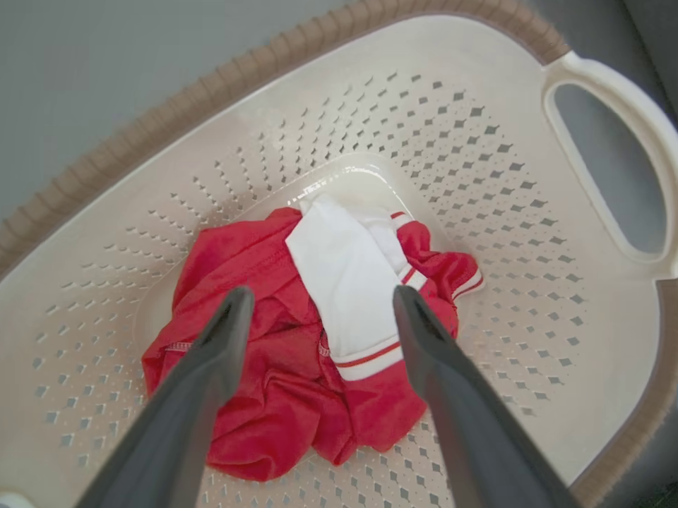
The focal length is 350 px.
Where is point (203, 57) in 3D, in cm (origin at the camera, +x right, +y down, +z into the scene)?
(-10.3, -15.0, 25.8)

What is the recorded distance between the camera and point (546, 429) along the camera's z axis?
19.0cm

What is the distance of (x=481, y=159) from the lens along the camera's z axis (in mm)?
217

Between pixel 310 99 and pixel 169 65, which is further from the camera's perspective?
pixel 169 65

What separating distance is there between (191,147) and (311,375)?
0.168 metres

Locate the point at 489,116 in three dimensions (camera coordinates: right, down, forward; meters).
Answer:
(0.081, -0.074, 0.193)

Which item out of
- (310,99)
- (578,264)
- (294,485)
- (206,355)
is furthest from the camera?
(294,485)

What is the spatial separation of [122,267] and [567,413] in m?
0.253

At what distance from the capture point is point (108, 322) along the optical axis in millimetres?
188

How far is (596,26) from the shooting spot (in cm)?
34.9

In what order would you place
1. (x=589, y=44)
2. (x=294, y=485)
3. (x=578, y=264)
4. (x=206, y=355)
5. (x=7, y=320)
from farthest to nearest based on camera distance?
1. (x=589, y=44)
2. (x=294, y=485)
3. (x=578, y=264)
4. (x=7, y=320)
5. (x=206, y=355)

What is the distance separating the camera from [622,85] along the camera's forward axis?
14.4 cm

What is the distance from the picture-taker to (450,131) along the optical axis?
0.214 meters

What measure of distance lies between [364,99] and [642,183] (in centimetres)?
35.2

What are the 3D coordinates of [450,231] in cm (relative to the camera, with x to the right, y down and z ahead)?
(8.6, -1.7, 27.4)

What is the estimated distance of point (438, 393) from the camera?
73mm

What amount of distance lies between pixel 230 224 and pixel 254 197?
25 mm

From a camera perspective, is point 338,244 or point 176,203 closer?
point 176,203

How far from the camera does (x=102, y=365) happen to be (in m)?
0.182

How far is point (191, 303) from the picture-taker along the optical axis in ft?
0.692

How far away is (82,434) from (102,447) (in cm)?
1.2

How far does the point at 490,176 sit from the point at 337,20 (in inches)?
5.30

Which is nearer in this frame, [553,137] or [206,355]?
[206,355]
